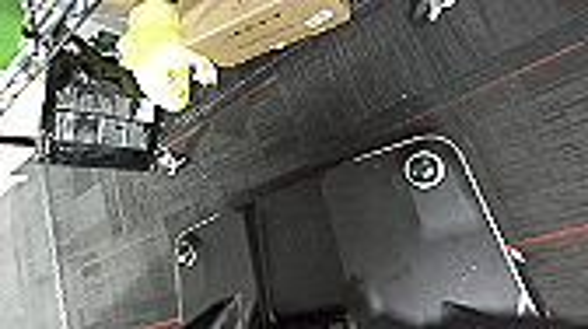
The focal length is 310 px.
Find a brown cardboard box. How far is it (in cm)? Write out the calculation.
Pixel: (264, 26)
Endpoints: (180, 33), (320, 33)
Size in the image = 320 − 180 = 140 px
Real size ≈ 28.8 cm
Distance from the camera = focal length × real size ÷ size in the image = 310 × 28.8 ÷ 140 = 63.8 cm
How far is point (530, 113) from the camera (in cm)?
62.6
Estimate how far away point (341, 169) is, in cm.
54.1
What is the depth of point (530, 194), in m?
0.625
